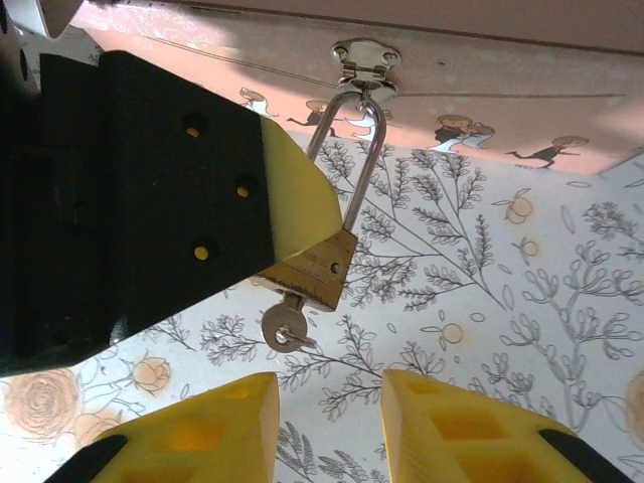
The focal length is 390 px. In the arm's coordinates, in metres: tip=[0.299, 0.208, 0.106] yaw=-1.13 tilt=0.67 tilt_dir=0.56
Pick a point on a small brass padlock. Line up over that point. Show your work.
Small brass padlock: pixel (317, 270)
Where the gripper would land: (345, 361)
Offset right in the image ≈ -0.004 m
Offset up in the image ≈ 0.032 m
Image right, in the arm's axes = (cos(yaw), sin(yaw)) = (cos(-1.13), sin(-1.13)) = (0.427, -0.904)
Image up, in the arm's axes = (-sin(yaw), cos(yaw)) = (0.904, 0.427)
Move = offset right × image right + offset up × image up = -0.004 × (0.427, -0.904) + 0.032 × (0.904, 0.427) = (0.027, 0.017) m
Goal = tip + move = (0.299, 0.208) + (0.027, 0.017) = (0.326, 0.225) m
Length of the move = √(0.027² + 0.017²) = 0.032 m
Lined up before the move (within 0.02 m)? 0.032 ≥ 0.02, so no
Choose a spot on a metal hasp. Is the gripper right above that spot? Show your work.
Metal hasp: pixel (365, 60)
Where the gripper would land: (345, 361)
Offset right in the image ≈ 0.012 m
Offset up in the image ≈ 0.104 m
Image right, in the arm's axes = (cos(yaw), sin(yaw)) = (cos(-1.13), sin(-1.13)) = (0.427, -0.904)
Image up, in the arm's axes = (-sin(yaw), cos(yaw)) = (0.904, 0.427)
Move = offset right × image right + offset up × image up = 0.012 × (0.427, -0.904) + 0.104 × (0.904, 0.427) = (0.099, 0.034) m
Goal = tip + move = (0.299, 0.208) + (0.099, 0.034) = (0.398, 0.242) m
Length of the move = √(0.099² + 0.034²) = 0.105 m
Lined up (within 0.02 m)? 0.105 ≥ 0.02, so no
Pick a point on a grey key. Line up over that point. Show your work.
Grey key: pixel (285, 326)
Where the gripper would land: (345, 361)
Offset right in the image ≈ -0.014 m
Offset up in the image ≈ 0.015 m
Image right, in the arm's axes = (cos(yaw), sin(yaw)) = (cos(-1.13), sin(-1.13)) = (0.427, -0.904)
Image up, in the arm's axes = (-sin(yaw), cos(yaw)) = (0.904, 0.427)
Move = offset right × image right + offset up × image up = -0.014 × (0.427, -0.904) + 0.015 × (0.904, 0.427) = (0.008, 0.019) m
Goal = tip + move = (0.299, 0.208) + (0.008, 0.019) = (0.307, 0.227) m
Length of the move = √(0.008² + 0.019²) = 0.021 m
Lined up before the move (within 0.02 m)? 0.021 ≥ 0.02, so no
